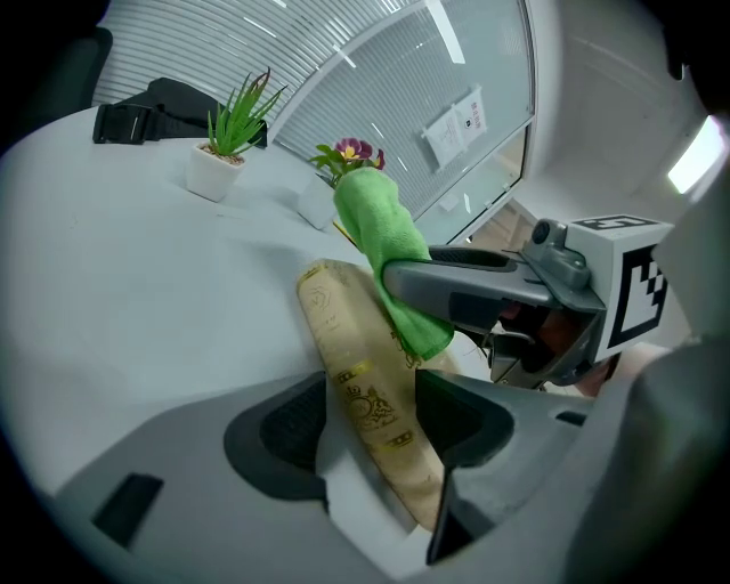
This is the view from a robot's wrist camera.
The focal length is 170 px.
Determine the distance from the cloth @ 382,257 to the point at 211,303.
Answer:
It comes to 120 mm.
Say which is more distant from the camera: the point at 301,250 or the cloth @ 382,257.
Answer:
The point at 301,250.
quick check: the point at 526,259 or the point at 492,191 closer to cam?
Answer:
The nearer one is the point at 526,259.
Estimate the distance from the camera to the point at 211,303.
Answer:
Close to 86 mm.
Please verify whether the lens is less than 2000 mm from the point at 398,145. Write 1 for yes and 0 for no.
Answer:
1
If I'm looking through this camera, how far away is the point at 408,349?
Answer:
Roughly 129 mm from the viewpoint.
